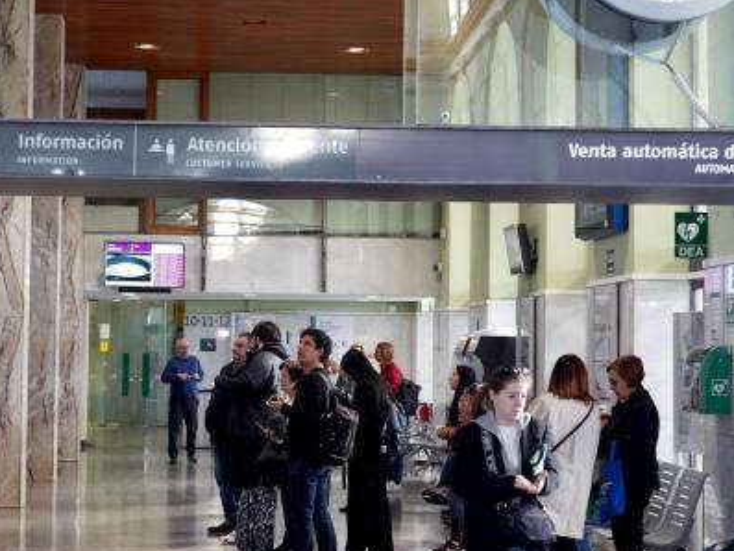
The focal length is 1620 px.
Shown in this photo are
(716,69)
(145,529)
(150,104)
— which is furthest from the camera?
(150,104)

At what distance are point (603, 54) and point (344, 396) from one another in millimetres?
2792

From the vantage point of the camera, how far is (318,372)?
9.64m

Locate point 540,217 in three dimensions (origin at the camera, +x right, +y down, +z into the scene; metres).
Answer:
(1.68, -0.56, 15.70)

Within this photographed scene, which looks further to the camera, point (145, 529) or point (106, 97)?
point (106, 97)

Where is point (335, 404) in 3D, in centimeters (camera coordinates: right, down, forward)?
(-19, 76, 963)

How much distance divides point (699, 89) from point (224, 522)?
607cm

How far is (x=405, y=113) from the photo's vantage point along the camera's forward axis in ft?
30.5

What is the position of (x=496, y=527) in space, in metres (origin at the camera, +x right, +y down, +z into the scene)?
(0.57, 1.11, 7.15)

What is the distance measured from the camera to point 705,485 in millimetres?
10955

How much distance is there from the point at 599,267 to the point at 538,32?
5217 millimetres

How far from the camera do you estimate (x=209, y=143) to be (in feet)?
21.3

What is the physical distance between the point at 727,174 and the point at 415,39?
11.5 feet

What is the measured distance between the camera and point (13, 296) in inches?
591

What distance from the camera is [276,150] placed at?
6505mm

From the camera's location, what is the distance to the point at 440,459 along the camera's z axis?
17.8 metres

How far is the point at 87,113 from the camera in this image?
2424cm

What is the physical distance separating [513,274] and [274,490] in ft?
21.8

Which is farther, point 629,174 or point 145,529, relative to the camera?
point 145,529

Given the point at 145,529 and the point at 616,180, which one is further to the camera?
the point at 145,529

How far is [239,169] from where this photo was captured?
6488 millimetres

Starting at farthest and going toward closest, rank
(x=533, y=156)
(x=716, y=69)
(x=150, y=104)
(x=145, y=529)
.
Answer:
(x=150, y=104) → (x=145, y=529) → (x=716, y=69) → (x=533, y=156)

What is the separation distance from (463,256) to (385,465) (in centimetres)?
1224
